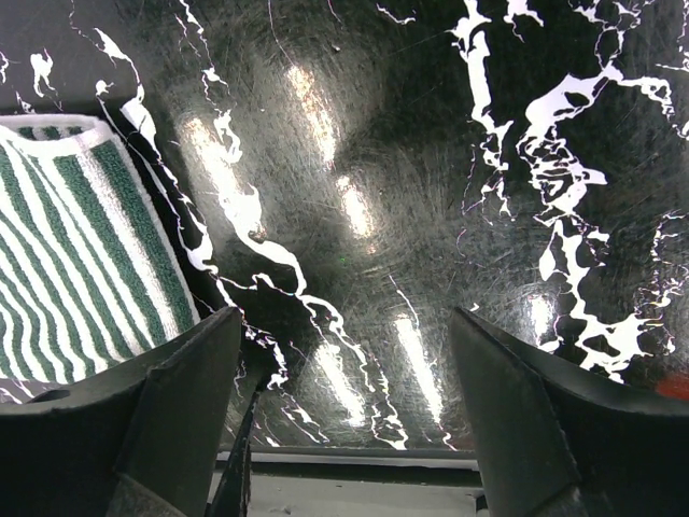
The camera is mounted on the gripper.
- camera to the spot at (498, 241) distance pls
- Depth: 181 millimetres.
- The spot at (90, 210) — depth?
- Close to 198 millimetres.
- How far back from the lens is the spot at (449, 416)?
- It's 258 millimetres away.
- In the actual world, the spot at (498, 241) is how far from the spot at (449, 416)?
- ~129 millimetres
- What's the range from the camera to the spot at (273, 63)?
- Its depth is about 160 millimetres.
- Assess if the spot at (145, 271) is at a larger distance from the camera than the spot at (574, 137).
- yes
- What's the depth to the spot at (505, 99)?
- It's about 147 millimetres away.
